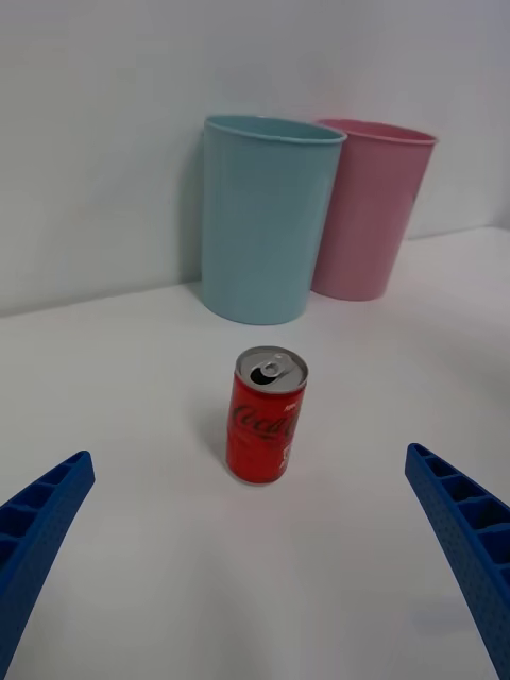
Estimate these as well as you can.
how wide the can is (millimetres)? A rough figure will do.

about 50 millimeters

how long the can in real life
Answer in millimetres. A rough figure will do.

about 109 millimeters

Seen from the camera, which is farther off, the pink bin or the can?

the pink bin

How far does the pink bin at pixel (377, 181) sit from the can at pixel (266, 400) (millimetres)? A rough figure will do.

about 366 millimeters

